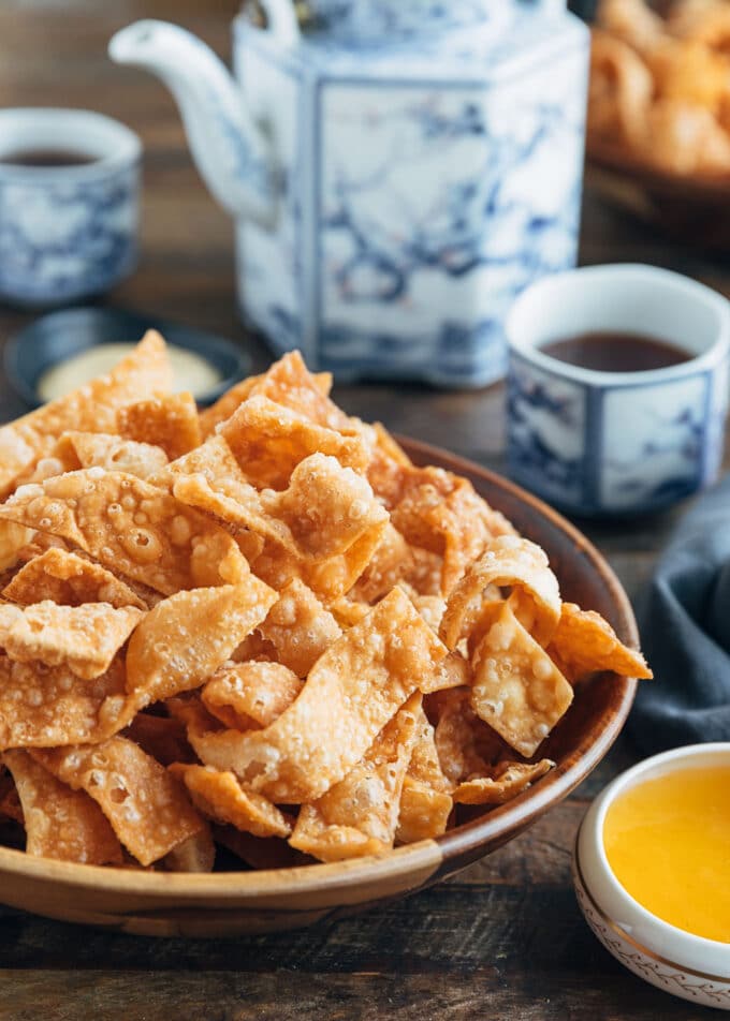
(1) The teapot spout at <207, 116> width? Reply in plain English.
Solution: About 0.023 meters, judging by the image.
(2) Out of the teapot spout at <207, 116> and the fried wonton chip at <332, 708>, which is closer in? Reply in plain English.
Solution: It's the fried wonton chip.
(3) longest dimension the dark brown tea at <616, 352>
Reply in plain English.
Solution: close to 0.051 meters
